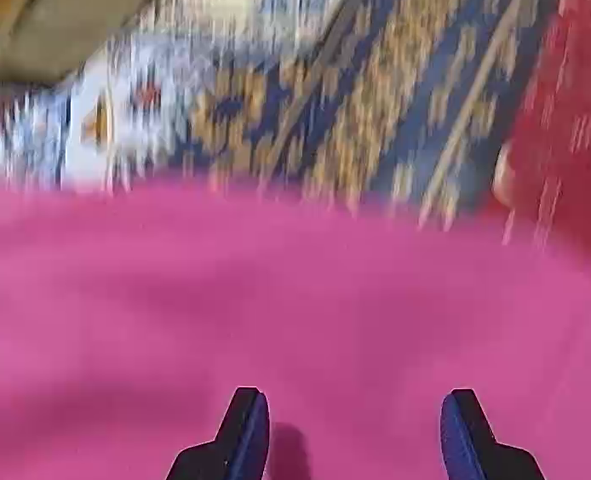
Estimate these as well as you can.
**what is distance of pixel (55,433) to the camera
Round it. Write numbers in words.**
fifteen centimetres

**what is distance of pixel (214,322) to the camera
Round it. Write numbers in words.**
sixteen centimetres

**what is distance of pixel (282,269) to the camera
Round it. Write numbers in words.**
sixteen centimetres

**what is distance of pixel (93,213) to the camera
Round it. Write numbers in words.**
nineteen centimetres

**what is distance of pixel (125,341) to the camera
Round it. Write numbers in words.**
sixteen centimetres

**what is distance of pixel (278,61) to the camera
Round it. Write numbers in words.**
twenty-four centimetres

